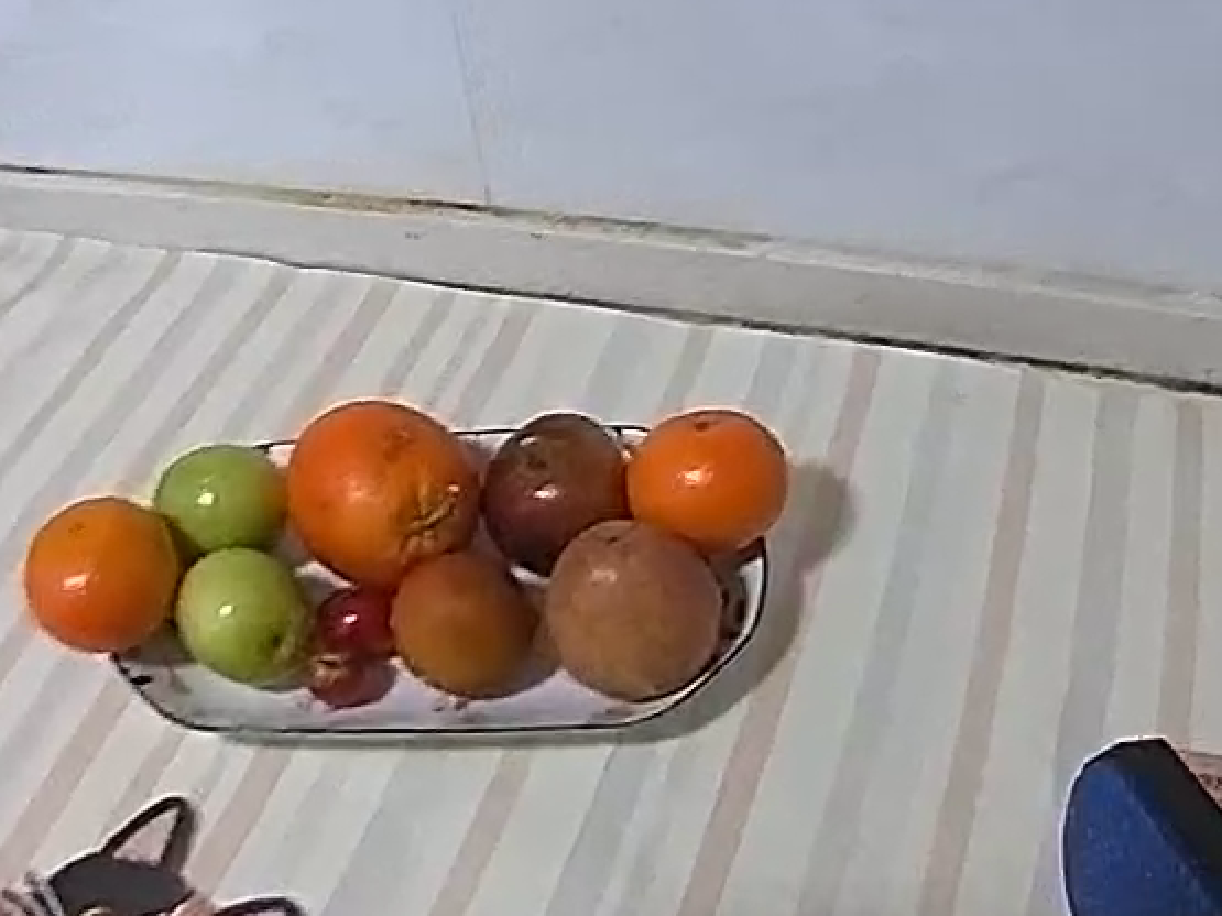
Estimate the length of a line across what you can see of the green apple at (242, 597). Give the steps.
True size: about 5.3 cm
Opposite edges: (242, 547), (242, 681)
Size in the image = 681 - 547 = 134 px
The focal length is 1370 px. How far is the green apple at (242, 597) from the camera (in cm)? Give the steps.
Depth = focal length * true size / size in the image = 1370 * 5.3 / 134 = 54.2 cm
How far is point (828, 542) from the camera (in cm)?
57.6
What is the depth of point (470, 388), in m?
0.68
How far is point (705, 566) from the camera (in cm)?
50.0
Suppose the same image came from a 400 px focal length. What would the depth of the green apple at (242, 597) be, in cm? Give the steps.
Depth = focal length * true size / size in the image = 400 * 5.3 / 134 = 15.8 cm
